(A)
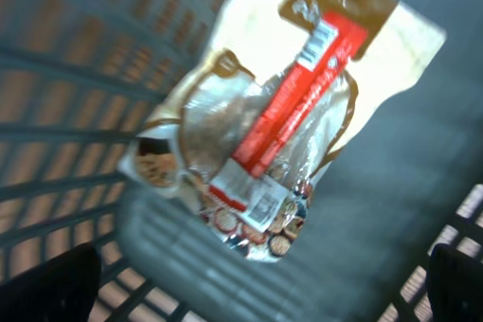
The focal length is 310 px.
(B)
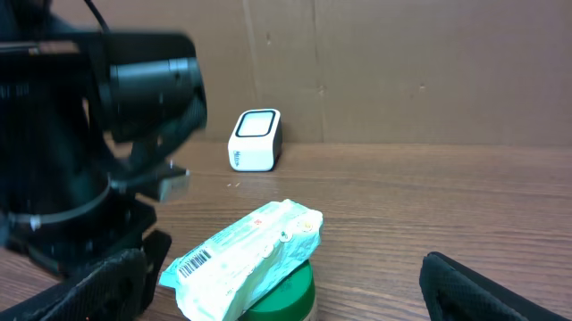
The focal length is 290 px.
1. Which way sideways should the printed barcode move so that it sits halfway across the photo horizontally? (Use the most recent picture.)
right
